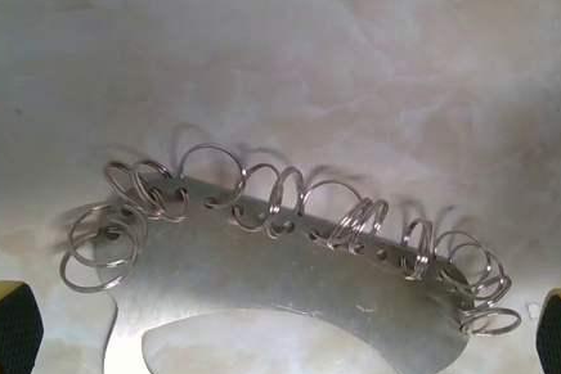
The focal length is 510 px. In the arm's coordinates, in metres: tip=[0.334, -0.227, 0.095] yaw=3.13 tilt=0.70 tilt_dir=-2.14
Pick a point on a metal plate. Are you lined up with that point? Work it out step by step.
Metal plate: pixel (202, 266)
Where the gripper would land if lowered straight down: (187, 257)
Gap right in the image ≈ 0.006 m
Gap up in the image ≈ -0.003 m
Image right, in the arm's axes = (cos(yaw), sin(yaw)) = (cos(3.13), sin(3.13)) = (-1.000, 0.012)
Image up, in the arm's axes = (-sin(yaw), cos(yaw)) = (-0.012, -1.000)
Move = gap right × image right + gap up × image up = 0.006 × (-1.000, 0.012) + (-0.003) × (-0.012, -1.000) = (-0.006, 0.003) m
Target = tip + move = (0.334, -0.227) + (-0.006, 0.003) = (0.328, -0.224) m
Length of the move = √((-0.006)² + 0.003²) = 0.007 m
Lined up (within 0.02 m)? 0.007 < 0.02, so yes
